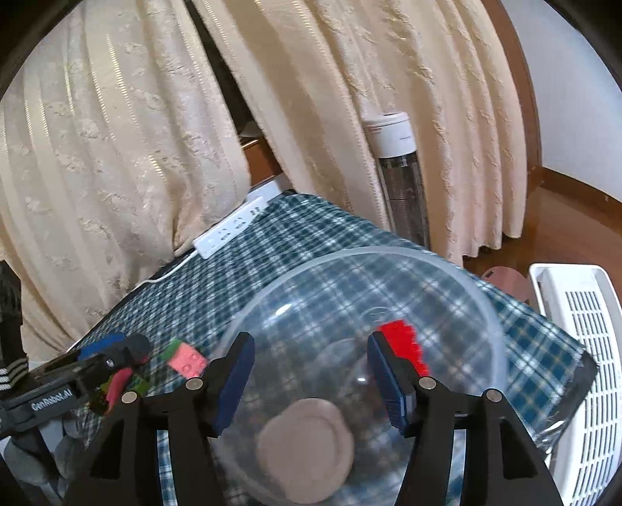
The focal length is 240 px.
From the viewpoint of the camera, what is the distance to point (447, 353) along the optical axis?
0.495ft

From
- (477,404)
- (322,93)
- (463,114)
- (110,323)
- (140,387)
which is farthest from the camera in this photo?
(463,114)

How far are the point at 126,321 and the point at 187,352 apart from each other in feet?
1.180

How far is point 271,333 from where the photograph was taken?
238 mm

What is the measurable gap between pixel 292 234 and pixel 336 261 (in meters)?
0.169

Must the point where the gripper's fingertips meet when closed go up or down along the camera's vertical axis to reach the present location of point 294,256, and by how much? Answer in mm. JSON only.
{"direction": "up", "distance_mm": 61}

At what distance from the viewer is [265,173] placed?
571mm

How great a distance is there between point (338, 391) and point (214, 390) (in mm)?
116

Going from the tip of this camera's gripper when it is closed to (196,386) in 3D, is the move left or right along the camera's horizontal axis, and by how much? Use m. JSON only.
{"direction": "left", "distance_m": 0.043}

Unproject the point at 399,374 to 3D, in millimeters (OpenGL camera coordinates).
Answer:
(33, -38, -81)

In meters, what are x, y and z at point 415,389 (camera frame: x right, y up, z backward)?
(0.037, -0.041, -0.073)

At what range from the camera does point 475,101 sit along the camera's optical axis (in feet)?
1.930

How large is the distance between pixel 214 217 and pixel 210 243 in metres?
0.056

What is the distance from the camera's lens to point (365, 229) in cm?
31.4

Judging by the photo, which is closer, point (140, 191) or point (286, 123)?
point (140, 191)

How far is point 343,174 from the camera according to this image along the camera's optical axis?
519mm

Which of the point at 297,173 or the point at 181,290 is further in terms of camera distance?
the point at 297,173

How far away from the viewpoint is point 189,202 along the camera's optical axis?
1.682 ft

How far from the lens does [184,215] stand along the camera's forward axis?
0.518 metres

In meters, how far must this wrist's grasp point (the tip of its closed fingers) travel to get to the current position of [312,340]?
0.087

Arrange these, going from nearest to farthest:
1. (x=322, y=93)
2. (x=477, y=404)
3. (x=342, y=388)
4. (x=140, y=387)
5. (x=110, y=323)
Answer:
1. (x=477, y=404)
2. (x=342, y=388)
3. (x=140, y=387)
4. (x=322, y=93)
5. (x=110, y=323)

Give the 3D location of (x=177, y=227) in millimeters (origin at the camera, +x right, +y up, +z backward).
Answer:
(-331, 113, -512)

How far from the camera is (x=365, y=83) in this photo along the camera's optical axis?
0.462 metres

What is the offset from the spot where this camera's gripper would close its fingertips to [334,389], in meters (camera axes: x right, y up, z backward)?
(0.015, -0.051, -0.038)

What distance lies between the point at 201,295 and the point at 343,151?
0.403m

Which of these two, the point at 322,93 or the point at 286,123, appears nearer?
the point at 322,93

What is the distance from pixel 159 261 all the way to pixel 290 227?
358 millimetres
